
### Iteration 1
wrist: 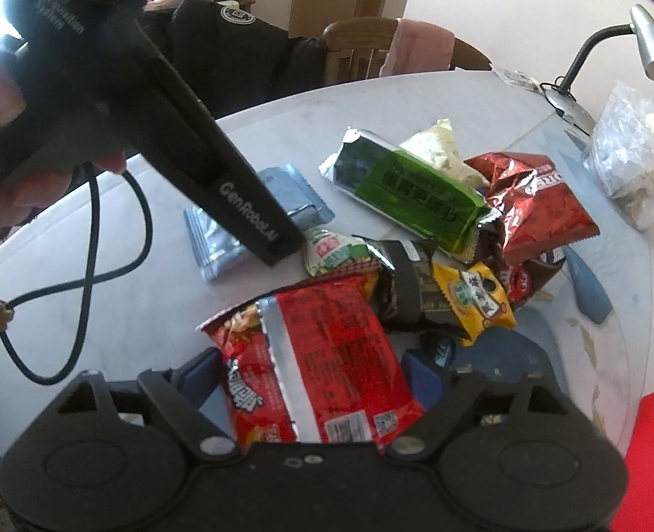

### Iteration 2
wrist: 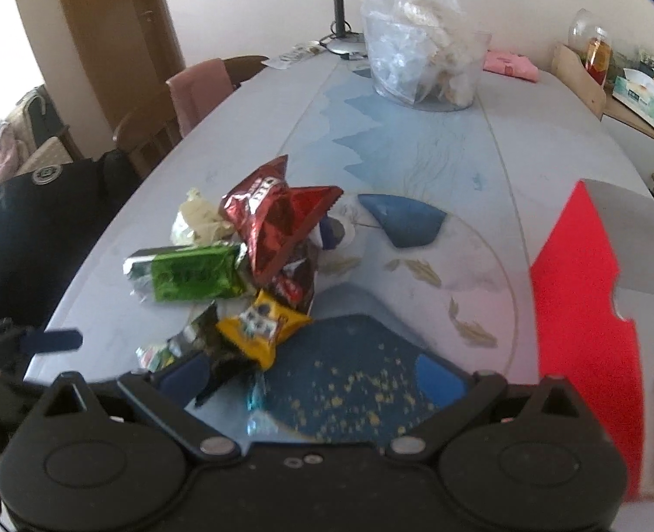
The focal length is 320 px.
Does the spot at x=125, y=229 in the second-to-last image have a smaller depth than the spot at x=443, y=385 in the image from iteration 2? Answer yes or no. No

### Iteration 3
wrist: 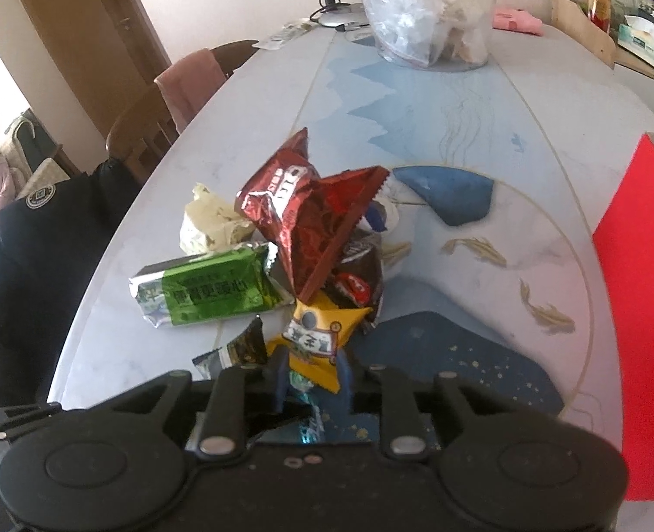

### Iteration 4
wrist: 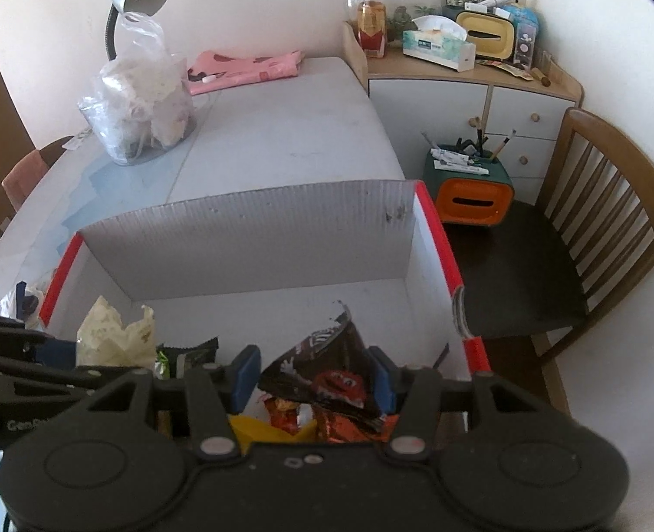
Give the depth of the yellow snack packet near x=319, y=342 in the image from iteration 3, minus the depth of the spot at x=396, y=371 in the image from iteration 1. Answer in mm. 55 mm
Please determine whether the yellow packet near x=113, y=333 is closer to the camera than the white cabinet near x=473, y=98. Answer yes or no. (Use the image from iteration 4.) Yes
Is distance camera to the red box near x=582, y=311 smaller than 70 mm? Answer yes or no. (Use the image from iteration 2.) No
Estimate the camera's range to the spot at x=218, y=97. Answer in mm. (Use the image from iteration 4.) 629 mm
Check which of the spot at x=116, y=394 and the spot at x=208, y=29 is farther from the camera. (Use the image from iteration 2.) The spot at x=208, y=29
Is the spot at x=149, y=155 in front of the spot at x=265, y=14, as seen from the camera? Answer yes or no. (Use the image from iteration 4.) Yes
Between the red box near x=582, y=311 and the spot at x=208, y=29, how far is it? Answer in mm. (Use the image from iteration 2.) 1226 mm
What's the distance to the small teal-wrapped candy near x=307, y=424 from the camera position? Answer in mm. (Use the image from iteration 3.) 166 mm
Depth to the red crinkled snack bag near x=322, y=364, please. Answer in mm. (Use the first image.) 119 mm
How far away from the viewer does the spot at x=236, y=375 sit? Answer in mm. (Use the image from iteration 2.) 222 mm
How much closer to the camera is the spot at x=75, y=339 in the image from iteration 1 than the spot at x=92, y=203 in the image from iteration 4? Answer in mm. 285 mm
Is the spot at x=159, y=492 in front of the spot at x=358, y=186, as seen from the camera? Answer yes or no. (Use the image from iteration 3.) Yes
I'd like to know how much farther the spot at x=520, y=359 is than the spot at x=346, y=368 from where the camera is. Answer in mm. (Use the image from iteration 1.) 65 mm
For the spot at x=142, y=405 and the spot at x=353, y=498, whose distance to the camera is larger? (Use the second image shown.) The spot at x=142, y=405
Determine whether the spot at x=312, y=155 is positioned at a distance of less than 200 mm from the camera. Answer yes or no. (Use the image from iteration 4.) No
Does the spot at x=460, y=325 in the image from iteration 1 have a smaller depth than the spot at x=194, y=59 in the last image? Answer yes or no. Yes
